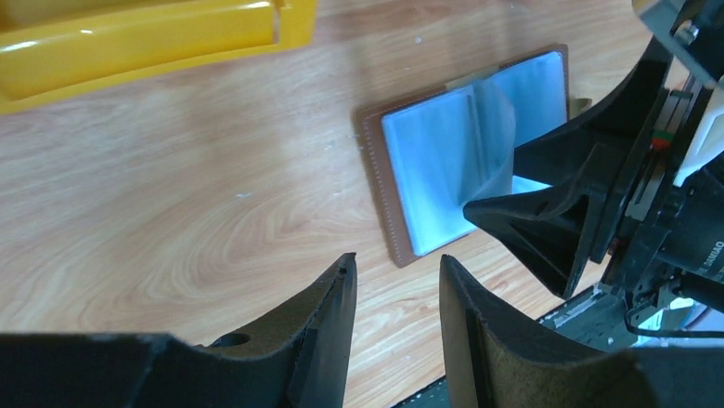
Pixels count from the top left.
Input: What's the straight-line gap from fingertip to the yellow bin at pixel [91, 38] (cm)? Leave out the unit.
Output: 12.2
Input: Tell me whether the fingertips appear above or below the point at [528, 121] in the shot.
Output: below
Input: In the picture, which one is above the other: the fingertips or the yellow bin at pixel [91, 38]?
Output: the yellow bin at pixel [91, 38]
